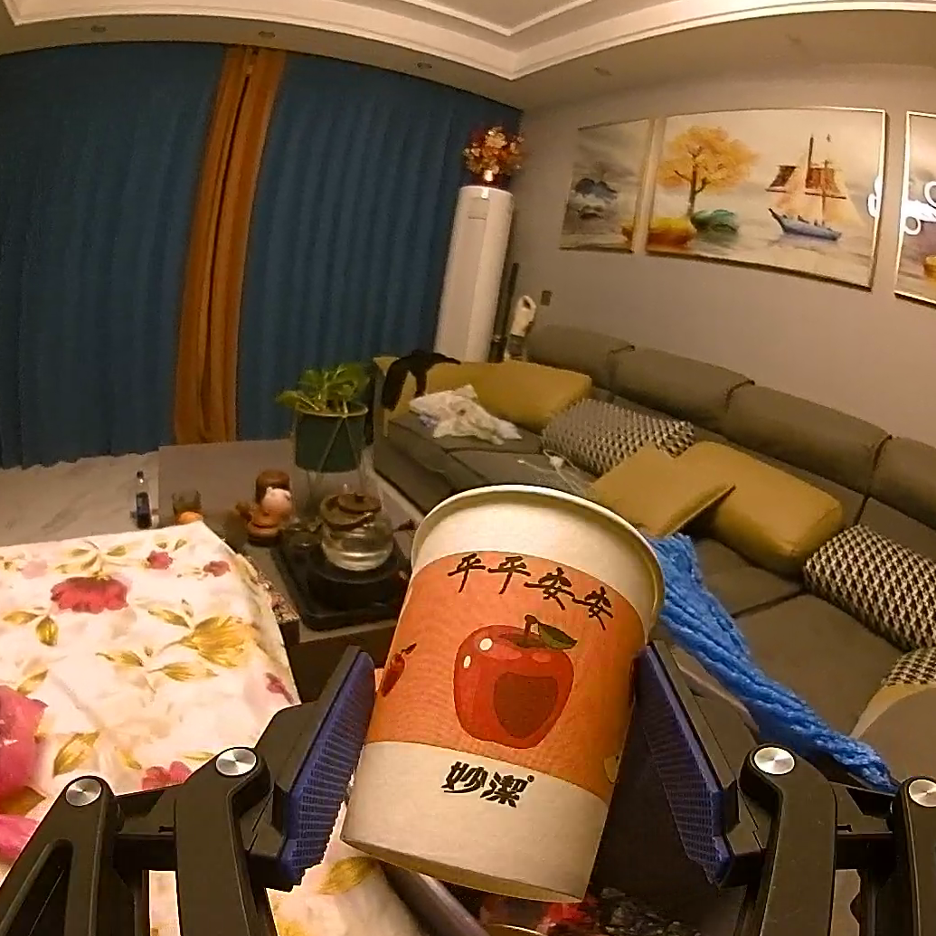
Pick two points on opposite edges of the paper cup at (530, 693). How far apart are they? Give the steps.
Real size ≈ 5.1 cm
Edge pixels: (388, 656), (628, 719)
Apparent size = √((628 - 388)² + (719 - 656)²) = 248 px
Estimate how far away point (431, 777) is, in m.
0.089
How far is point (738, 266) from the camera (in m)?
2.065
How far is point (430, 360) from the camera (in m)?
2.935
